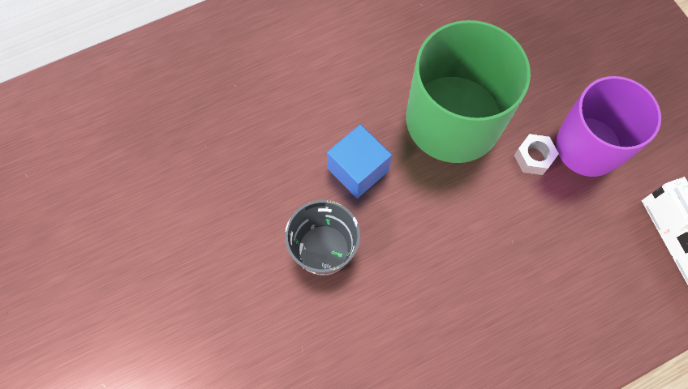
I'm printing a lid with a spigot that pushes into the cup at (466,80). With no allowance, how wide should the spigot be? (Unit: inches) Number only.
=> 4
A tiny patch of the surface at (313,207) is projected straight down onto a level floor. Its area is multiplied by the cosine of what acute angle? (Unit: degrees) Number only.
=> 81
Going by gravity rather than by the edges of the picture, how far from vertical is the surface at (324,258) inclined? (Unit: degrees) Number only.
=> 90
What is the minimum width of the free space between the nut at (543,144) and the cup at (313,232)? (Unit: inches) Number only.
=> 7
